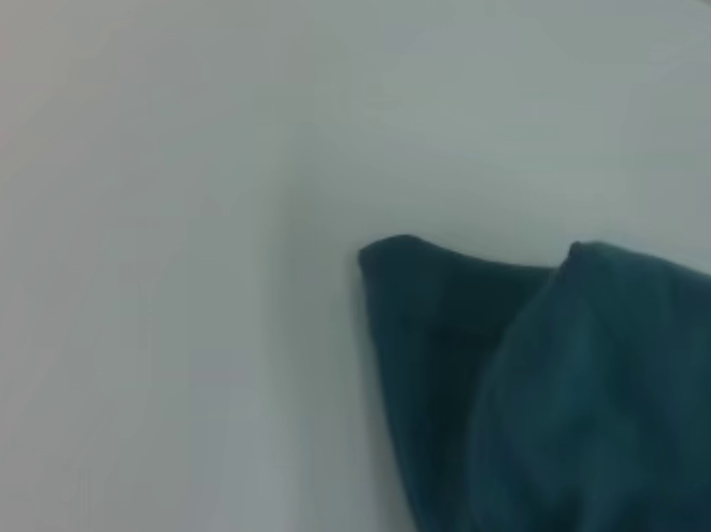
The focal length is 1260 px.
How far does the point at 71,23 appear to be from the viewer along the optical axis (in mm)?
258

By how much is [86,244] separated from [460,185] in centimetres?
8.2

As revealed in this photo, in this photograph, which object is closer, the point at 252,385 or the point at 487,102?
the point at 252,385

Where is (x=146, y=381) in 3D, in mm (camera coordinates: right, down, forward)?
(-37, 21, 226)

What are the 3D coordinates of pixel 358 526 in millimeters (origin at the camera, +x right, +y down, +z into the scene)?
(1, 47, 227)

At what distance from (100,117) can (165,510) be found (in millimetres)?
80

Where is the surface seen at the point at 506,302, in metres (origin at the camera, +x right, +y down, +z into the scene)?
(0.030, 0.007, 0.255)

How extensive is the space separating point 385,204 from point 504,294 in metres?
0.031

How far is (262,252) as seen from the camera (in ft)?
0.810

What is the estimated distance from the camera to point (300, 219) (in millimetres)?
254

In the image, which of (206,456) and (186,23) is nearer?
(206,456)

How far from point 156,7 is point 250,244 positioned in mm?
57

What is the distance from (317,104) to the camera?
26.9 cm

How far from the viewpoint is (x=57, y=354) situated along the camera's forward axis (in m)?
0.223

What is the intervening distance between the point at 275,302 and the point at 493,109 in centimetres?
7.5

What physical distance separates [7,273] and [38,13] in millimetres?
59

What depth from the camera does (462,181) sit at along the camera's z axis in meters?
0.272

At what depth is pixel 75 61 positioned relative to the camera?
9.99 inches

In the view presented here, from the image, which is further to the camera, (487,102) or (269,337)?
(487,102)

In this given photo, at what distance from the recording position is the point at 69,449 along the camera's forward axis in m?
0.216

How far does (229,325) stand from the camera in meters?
0.237
